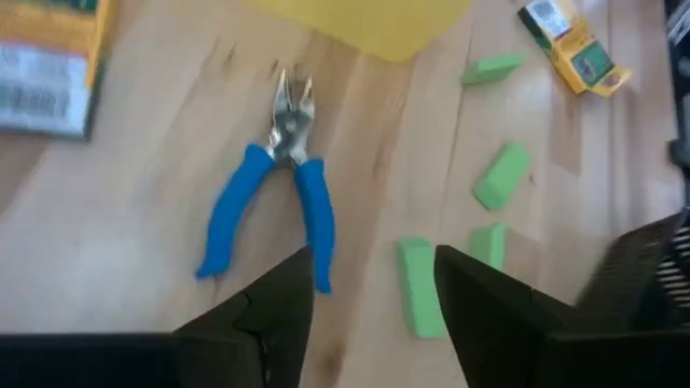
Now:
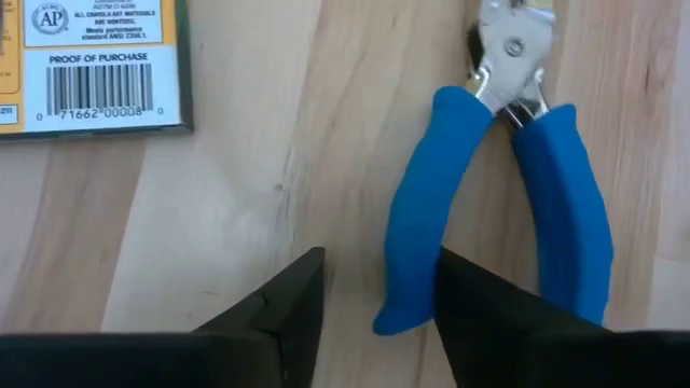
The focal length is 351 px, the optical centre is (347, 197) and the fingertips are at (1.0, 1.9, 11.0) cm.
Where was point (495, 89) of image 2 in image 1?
[278, 148]
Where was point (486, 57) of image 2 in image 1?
[274, 130]
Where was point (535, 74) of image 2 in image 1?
[302, 143]
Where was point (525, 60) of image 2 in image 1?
[299, 139]
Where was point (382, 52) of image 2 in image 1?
[224, 119]
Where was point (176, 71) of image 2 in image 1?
[87, 105]
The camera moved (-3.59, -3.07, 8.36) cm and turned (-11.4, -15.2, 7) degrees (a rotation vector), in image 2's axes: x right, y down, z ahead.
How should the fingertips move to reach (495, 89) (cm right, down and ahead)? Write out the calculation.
Match in image 1: (278, 148)
Lens distortion: small
Without the rotation = (278, 148) rotated by (11.4, 15.2, -7) degrees = (361, 79)
Disparity in x = 361 − 495 = -134 px
Pixels from centre = 361 − 347 = 14 px
Depth = (focal length × move right − pixels from centre × move ahead) / disparity = (351 × (-3.59) − 14 × 8.36) / (-134) = (-1260.09 − 117.04) / (-134) = -1377.13 / (-134) = 10.3 cm
Right of the camera = (x − centre x) × depth / focal length = (495 − 347) × 10.3 / 351 = 4.3 cm
Down from the camera = (y − centre y) × depth / focal length = (89 − 197) × 10.3 / 351 = -3.2 cm
Offset = (right, down, depth) − fingertips = (4.3, -3.2, 10.3) − (1.0, 1.9, 11.0) = (3.3, -5.1, -0.7) cm
Would the fingertips close on that exact spot? no
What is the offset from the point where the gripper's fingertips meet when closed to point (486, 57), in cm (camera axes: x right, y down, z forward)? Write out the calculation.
Match in image 1: (274, 130)
Lens distortion: small
Without the rotation = (274, 130) rotated by (11.4, 15.2, -7) degrees = (355, 60)
Disparity in x = 355 − 486 = -131 px
Pixels from centre = 355 − 347 = 8 px
Depth = (focal length × move right − pixels from centre × move ahead) / disparity = (351 × (-3.59) − 8 × 8.36) / (-131) = (-1260.09 − 66.88) / (-131) = -1326.97 / (-131) = 10.1 cm
Right of the camera = (x − centre x) × depth / focal length = (486 − 347) × 10.1 / 351 = 4.0 cm
Down from the camera = (y − centre y) × depth / focal length = (57 − 197) × 10.1 / 351 = -4.0 cm
Offset = (right, down, depth) − fingertips = (4.0, -4.0, 10.1) − (1.0, 1.9, 11.0) = (3.0, -5.9, -0.9) cm
Would the fingertips close on that exact spot? no
